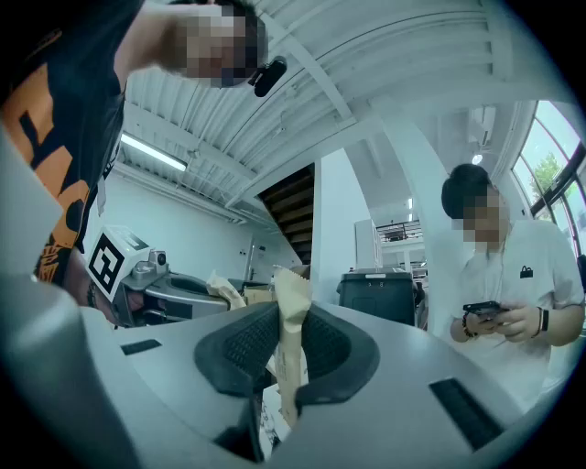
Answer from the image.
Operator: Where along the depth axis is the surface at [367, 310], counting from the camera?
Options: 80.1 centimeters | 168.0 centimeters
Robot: 80.1 centimeters
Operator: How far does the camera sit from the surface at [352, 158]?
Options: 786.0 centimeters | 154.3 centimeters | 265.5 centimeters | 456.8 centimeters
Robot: 265.5 centimeters
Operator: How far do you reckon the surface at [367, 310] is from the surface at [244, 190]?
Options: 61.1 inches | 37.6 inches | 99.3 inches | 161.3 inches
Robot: 99.3 inches
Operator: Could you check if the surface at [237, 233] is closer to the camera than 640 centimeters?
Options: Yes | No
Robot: Yes
